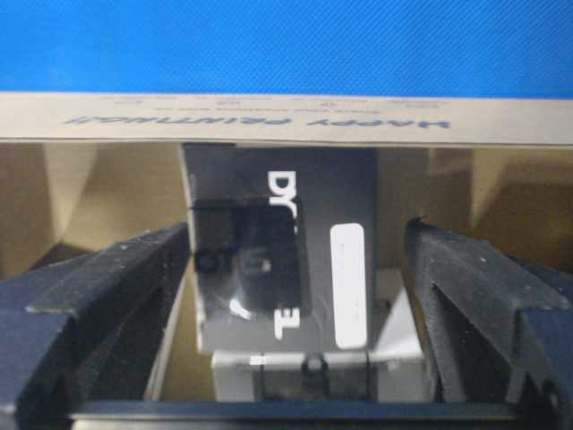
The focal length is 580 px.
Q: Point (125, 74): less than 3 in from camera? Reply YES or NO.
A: NO.
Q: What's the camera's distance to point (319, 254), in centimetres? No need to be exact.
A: 14 cm.
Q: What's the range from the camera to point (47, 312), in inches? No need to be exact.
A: 3 in.
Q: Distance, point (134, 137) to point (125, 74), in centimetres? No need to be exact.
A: 7 cm.
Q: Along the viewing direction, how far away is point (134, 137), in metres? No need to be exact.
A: 0.12 m.
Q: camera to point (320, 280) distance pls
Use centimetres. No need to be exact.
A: 15 cm.
